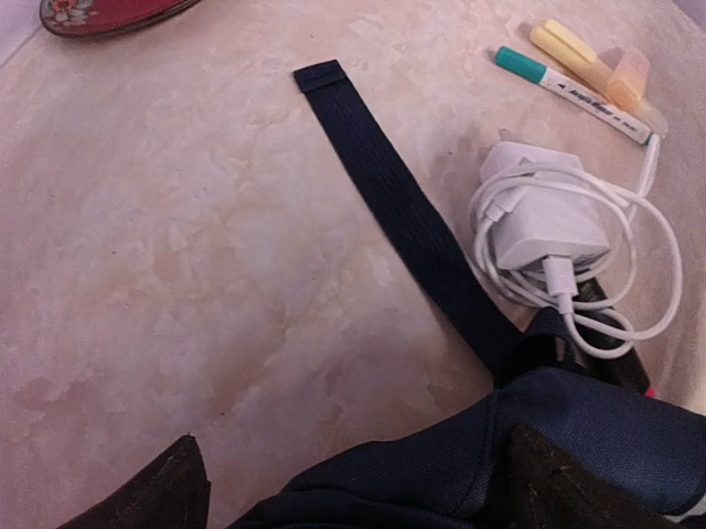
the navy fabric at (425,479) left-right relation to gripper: Right
